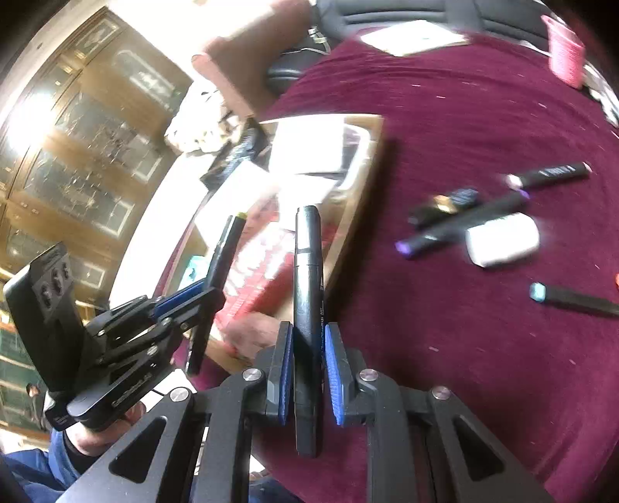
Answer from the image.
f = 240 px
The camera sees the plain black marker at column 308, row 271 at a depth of 0.122 metres.
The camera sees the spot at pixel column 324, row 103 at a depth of 0.312 metres.
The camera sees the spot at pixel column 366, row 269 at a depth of 0.206 metres.
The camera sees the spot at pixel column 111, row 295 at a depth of 2.283 metres.
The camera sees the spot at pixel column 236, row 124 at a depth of 1.319 metres.
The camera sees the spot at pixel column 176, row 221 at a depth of 1.867 metres.
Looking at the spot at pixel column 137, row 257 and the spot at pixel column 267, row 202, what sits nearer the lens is the spot at pixel column 267, row 202.
